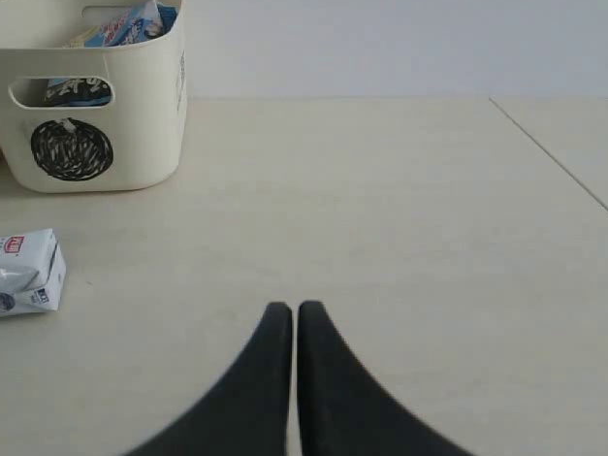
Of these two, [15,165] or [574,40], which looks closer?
[15,165]

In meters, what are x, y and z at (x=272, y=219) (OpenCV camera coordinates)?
(-0.029, -0.008, 0.437)

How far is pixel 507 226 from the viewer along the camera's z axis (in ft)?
1.437

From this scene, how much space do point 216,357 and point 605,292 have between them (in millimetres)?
296

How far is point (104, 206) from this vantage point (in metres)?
0.447

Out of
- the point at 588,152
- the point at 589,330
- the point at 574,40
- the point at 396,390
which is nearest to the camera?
the point at 396,390

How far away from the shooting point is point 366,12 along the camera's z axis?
0.594 m

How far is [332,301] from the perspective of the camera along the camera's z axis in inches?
14.13

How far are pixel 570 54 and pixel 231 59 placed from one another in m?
0.460

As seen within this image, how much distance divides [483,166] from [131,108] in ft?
1.201

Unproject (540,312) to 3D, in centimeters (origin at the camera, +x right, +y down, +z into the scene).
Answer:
(17.3, 6.2, 35.7)

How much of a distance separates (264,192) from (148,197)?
111 millimetres

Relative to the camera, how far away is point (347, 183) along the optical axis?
489 mm

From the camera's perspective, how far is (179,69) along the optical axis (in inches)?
19.68

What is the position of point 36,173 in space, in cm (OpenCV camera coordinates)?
(-24.4, -5.0, 43.5)

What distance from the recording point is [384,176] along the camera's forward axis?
1.650 ft

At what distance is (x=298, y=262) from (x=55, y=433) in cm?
19.8

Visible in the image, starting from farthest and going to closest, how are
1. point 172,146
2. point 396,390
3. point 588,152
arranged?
point 588,152 → point 172,146 → point 396,390

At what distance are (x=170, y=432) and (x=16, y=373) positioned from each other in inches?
11.53

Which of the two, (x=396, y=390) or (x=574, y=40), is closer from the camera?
(x=396, y=390)

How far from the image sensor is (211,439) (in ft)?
0.212

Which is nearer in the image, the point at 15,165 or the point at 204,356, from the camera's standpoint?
the point at 204,356

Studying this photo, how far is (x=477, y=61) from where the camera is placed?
0.647m
